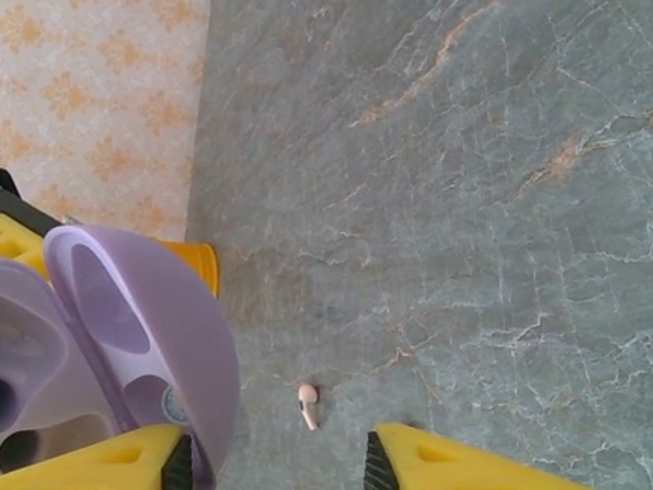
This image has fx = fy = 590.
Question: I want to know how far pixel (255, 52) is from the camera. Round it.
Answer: 0.59 m

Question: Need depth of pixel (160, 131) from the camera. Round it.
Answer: 0.79 m

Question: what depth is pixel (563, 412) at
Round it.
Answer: 0.27 m

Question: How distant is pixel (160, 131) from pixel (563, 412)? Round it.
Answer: 0.66 m

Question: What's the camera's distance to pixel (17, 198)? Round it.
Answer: 0.15 m

